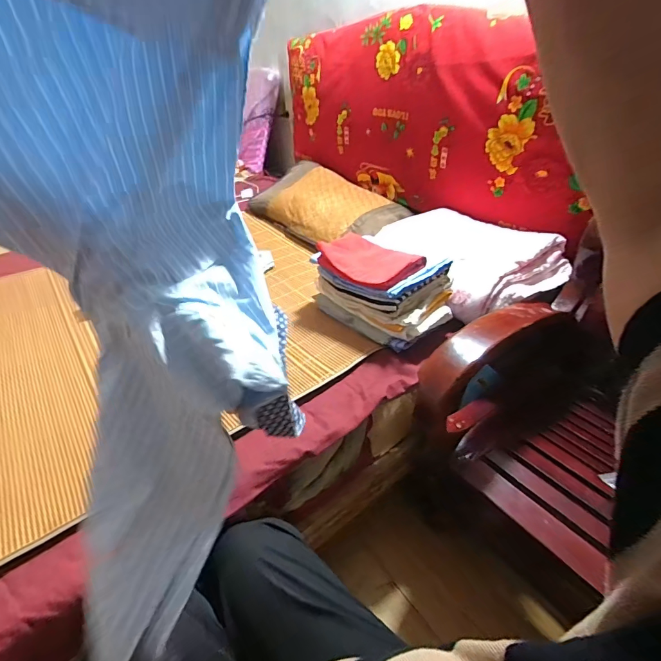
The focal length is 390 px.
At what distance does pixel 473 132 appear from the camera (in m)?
1.06

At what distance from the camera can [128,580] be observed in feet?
1.07

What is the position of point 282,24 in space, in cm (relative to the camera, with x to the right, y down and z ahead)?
(-19.2, -122.6, 155.9)

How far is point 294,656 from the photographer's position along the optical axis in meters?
0.47

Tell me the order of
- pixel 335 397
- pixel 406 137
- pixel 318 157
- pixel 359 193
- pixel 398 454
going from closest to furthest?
1. pixel 335 397
2. pixel 398 454
3. pixel 406 137
4. pixel 359 193
5. pixel 318 157

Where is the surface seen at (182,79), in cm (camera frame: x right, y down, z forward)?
(-11.5, -19.5, 30.2)

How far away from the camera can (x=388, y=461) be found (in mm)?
818

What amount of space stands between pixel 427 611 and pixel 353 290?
692mm

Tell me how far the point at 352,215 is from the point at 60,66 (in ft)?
3.46

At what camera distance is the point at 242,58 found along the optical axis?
302 millimetres

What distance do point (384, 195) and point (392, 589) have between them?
3.952 feet

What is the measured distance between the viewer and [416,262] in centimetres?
83.4

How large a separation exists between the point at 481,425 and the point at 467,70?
926mm

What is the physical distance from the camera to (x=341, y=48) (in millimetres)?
1346

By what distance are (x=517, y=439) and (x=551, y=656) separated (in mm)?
661

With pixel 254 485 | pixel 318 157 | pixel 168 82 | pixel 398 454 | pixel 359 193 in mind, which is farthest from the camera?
pixel 318 157

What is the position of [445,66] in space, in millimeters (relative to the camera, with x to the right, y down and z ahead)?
(321, -734, 1082)

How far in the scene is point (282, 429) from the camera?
40.3 cm

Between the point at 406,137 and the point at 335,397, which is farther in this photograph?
the point at 406,137

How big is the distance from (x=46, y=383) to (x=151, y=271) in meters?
0.61

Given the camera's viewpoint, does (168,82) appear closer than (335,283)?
Yes

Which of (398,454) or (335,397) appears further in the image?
(398,454)

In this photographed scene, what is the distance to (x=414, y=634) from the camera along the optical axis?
0.80 m
